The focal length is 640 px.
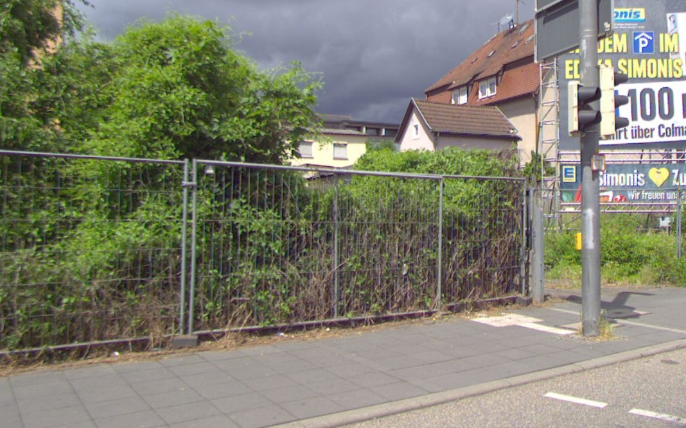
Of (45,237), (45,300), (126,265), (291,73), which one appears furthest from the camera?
(45,237)

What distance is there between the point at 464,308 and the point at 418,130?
21.2 metres

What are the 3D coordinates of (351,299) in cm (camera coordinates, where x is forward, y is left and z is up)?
(822, -12, -105)

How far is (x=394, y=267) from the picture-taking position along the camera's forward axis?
27.9 feet

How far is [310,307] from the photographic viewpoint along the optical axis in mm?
7905

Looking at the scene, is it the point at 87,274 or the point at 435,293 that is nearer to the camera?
the point at 87,274

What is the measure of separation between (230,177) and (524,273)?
4.76 metres

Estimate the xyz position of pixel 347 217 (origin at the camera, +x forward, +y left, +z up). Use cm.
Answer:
(825, -7, -4)

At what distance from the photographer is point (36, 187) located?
9.66 metres

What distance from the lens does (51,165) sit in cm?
808

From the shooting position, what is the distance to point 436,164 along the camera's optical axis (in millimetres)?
10579

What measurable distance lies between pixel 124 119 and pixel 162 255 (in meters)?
1.93

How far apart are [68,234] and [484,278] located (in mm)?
5705

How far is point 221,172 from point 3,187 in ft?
9.18

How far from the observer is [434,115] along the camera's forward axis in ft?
95.4

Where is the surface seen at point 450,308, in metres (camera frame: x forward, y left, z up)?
(9.03, -1.55, -1.32)

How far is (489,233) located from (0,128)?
6462 millimetres

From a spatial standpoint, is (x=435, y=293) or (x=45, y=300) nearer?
(x=45, y=300)

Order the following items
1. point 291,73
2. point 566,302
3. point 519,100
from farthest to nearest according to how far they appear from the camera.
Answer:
point 519,100 > point 566,302 > point 291,73

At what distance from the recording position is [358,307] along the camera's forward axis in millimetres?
8304

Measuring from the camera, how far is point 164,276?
23.3ft

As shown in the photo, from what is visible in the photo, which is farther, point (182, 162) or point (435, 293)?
point (435, 293)

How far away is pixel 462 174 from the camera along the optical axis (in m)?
9.13
